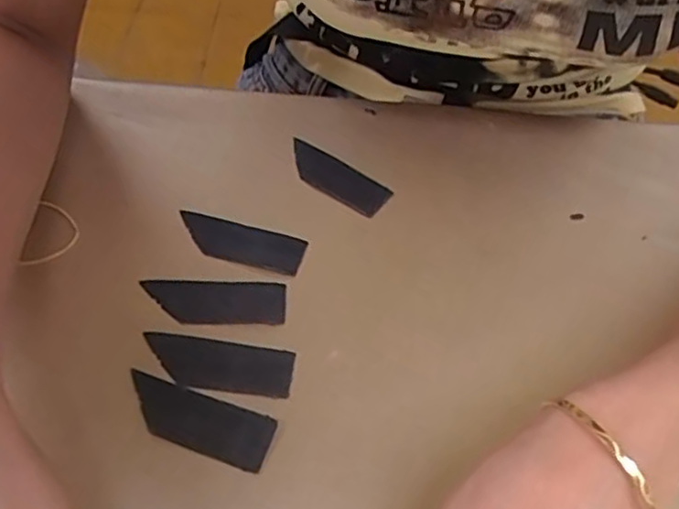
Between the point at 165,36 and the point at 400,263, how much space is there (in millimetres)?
1331

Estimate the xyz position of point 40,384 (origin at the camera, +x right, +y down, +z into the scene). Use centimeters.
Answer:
(-12.3, 5.3, 27.9)

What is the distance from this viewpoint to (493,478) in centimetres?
19.8

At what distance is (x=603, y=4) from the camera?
0.883ft

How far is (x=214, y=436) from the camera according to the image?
0.269m

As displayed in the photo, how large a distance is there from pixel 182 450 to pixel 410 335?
4.30 inches

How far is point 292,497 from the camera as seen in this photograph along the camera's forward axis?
25.7cm

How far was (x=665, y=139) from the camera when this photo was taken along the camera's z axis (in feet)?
1.303

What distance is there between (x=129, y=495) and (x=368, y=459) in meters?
0.091

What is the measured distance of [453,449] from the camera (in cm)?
27.2

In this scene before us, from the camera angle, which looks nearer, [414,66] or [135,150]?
[135,150]

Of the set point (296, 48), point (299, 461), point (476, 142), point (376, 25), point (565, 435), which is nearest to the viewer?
point (565, 435)

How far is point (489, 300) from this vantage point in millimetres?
317

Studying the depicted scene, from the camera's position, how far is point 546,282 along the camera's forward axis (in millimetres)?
325

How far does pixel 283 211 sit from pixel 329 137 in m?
0.061

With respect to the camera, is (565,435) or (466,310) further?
(466,310)

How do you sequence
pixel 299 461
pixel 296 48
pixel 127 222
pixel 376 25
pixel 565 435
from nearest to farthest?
pixel 565 435 < pixel 299 461 < pixel 376 25 < pixel 127 222 < pixel 296 48

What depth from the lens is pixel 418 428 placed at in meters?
0.278

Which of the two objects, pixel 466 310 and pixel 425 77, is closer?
pixel 466 310

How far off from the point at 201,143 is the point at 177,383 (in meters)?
0.146

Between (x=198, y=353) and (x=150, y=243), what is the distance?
0.068 metres

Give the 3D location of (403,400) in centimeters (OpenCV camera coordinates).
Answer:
(2.7, 6.2, 28.5)

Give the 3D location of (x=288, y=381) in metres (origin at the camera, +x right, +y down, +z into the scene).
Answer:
(-0.022, 0.054, 0.286)
